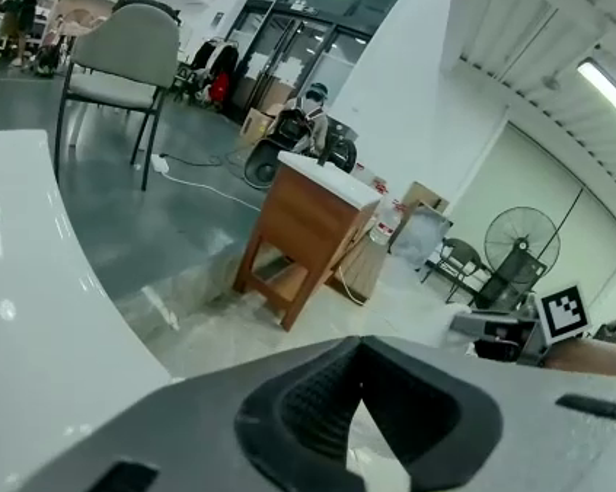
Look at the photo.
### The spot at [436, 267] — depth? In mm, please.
2762 mm.

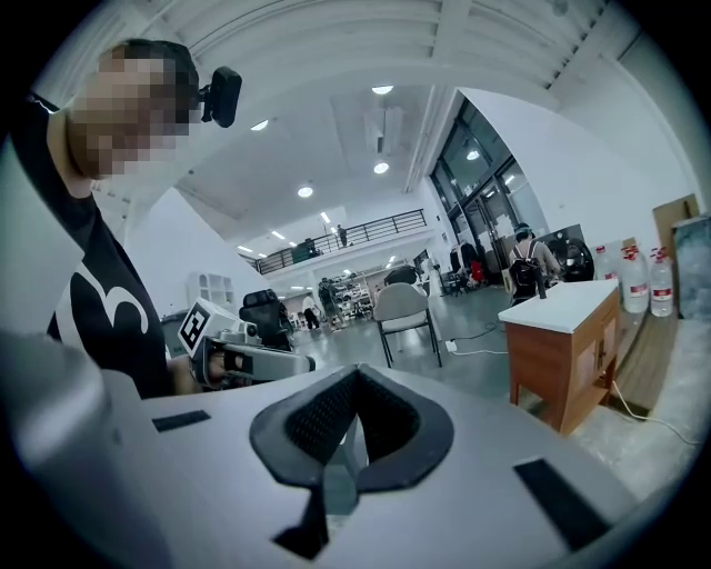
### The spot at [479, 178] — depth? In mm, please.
3358 mm.

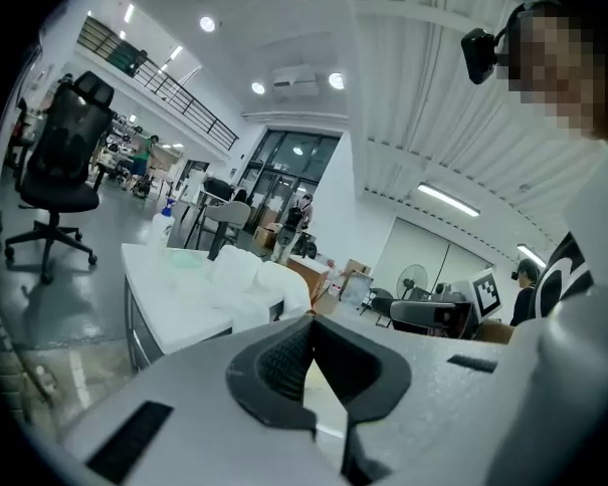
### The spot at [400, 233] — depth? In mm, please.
3715 mm.

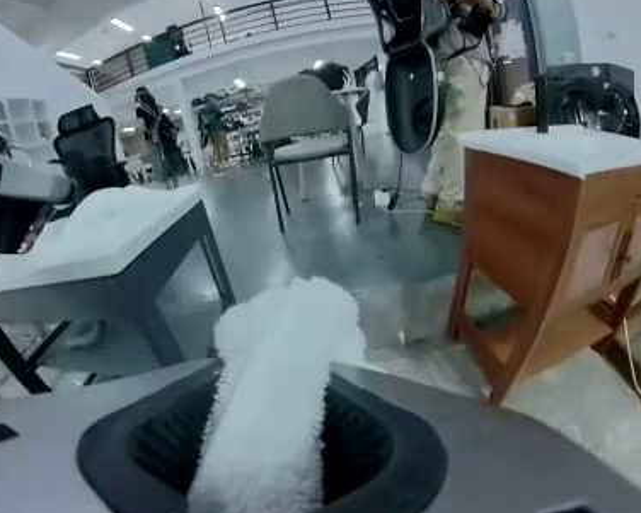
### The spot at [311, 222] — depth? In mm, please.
1561 mm.

